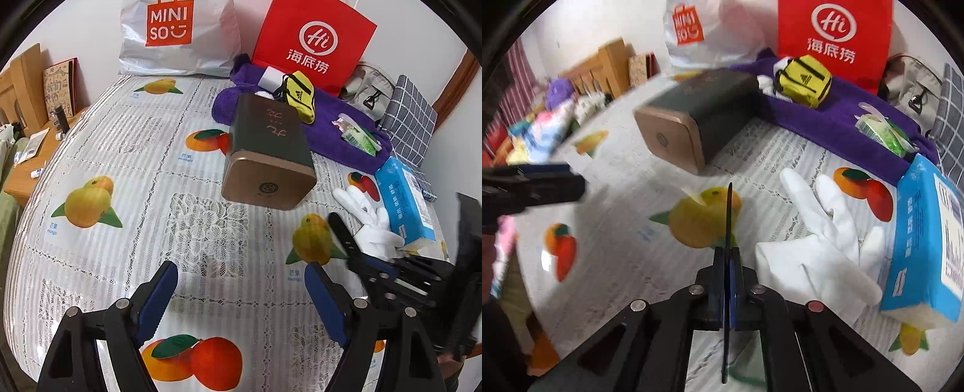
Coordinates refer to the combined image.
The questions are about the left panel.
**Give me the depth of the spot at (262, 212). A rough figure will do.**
Around 20 centimeters

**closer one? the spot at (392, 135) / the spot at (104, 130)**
The spot at (104, 130)

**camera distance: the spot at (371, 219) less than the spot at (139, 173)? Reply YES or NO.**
NO

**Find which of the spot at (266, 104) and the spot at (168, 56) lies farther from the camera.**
The spot at (168, 56)

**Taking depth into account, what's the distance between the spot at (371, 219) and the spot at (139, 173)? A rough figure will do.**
Around 31 centimeters

